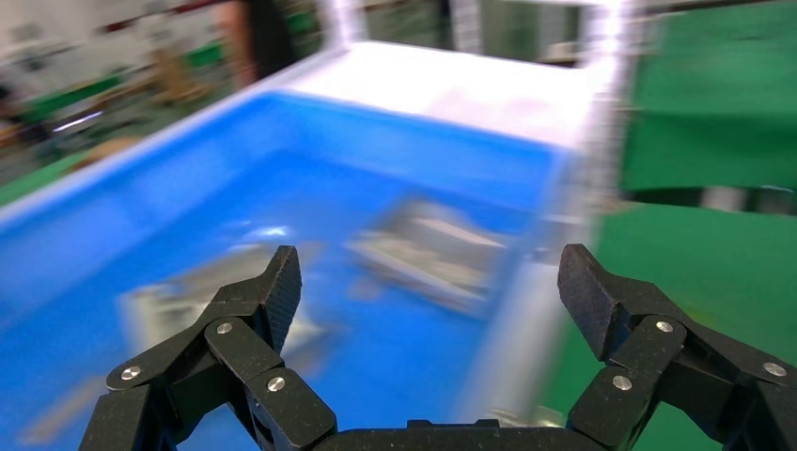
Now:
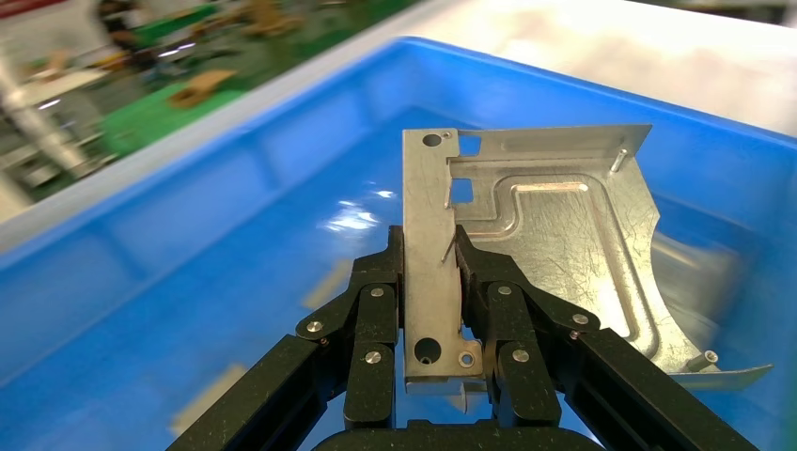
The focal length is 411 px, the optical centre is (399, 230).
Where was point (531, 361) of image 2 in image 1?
on the gripper
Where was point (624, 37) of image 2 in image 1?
[521, 82]
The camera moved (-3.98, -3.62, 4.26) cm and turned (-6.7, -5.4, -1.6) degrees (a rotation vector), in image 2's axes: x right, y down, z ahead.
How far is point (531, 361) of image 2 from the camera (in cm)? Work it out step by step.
In image 1: it moves with the camera, so can't triangulate
Depth ≈ 9.4 cm
